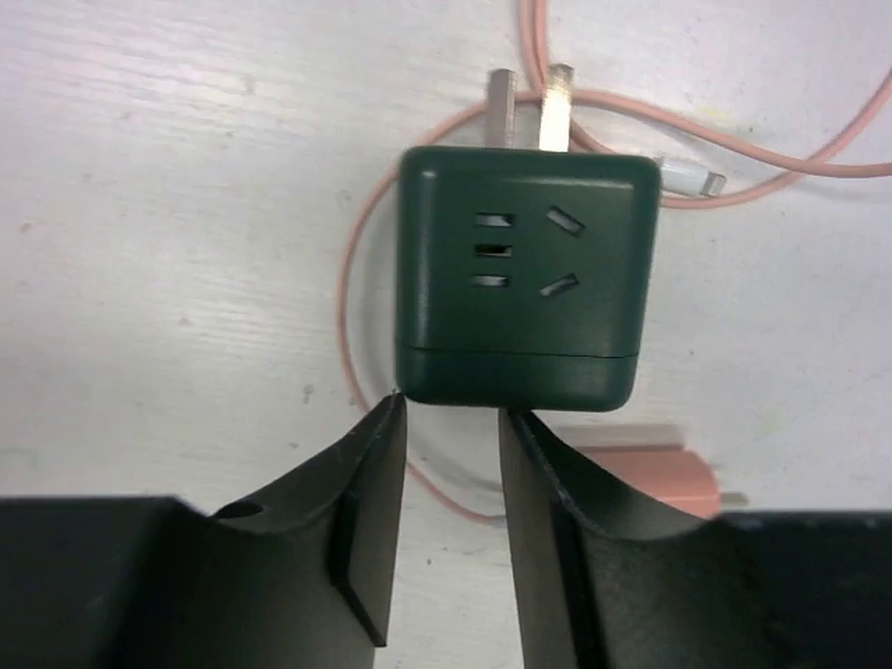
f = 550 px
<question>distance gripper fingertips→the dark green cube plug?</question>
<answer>4.9 centimetres</answer>
